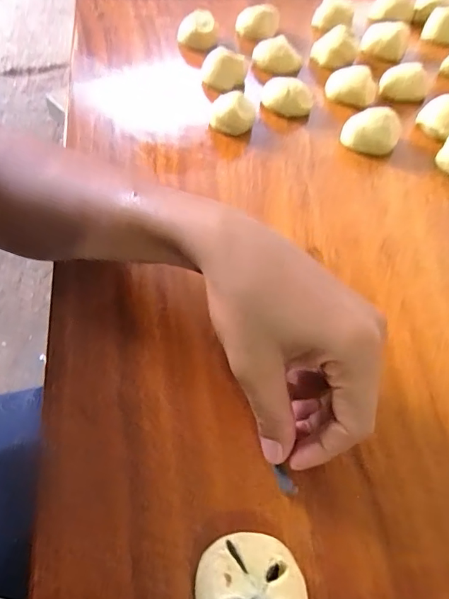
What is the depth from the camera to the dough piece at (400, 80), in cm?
44.2
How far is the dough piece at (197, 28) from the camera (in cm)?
50.0
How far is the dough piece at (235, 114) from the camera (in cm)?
41.7
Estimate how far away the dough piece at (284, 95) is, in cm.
43.7
